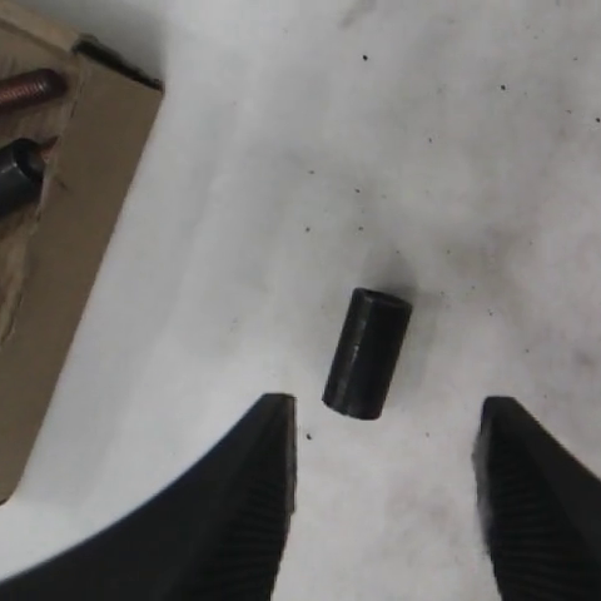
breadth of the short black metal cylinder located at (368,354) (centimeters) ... 1.8
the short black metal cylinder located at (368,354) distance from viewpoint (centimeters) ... 17.3
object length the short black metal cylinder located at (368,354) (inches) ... 1.4
